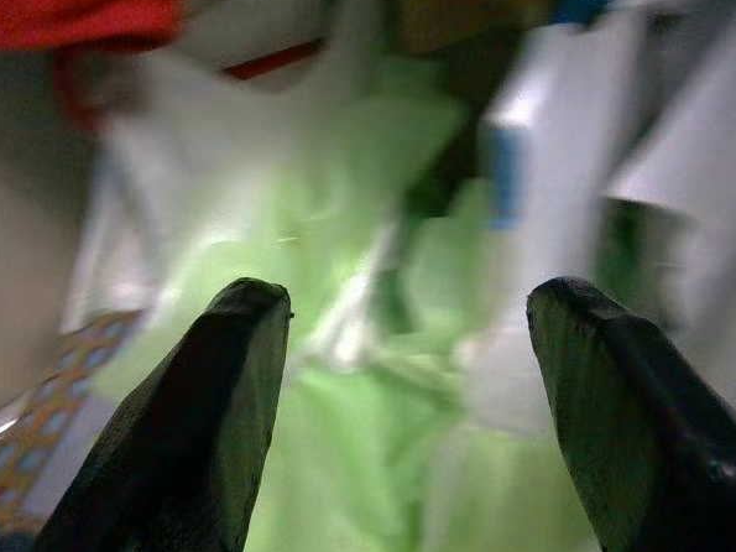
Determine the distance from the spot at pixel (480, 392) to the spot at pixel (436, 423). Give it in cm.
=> 5.6 centimeters.
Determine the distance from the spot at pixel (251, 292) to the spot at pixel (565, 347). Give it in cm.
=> 5.6 centimeters.
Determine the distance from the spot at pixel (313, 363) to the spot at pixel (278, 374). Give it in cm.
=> 24.0 centimeters.
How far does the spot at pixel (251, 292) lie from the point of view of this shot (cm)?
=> 8.9 centimeters.
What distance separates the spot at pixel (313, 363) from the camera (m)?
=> 0.337 meters.
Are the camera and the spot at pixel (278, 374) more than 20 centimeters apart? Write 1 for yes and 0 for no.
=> 0
